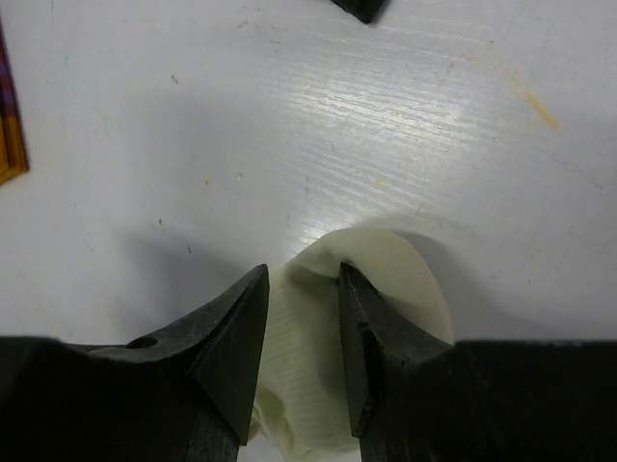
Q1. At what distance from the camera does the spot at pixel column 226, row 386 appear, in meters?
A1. about 0.09 m

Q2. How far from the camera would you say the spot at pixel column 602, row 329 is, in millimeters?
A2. about 111 mm

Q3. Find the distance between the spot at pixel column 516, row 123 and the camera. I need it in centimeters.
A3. about 12 cm

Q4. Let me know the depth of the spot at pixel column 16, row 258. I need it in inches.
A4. about 12 in

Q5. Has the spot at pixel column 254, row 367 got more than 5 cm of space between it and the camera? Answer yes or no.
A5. yes

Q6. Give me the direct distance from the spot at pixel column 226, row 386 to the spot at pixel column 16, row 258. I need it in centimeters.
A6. about 32 cm

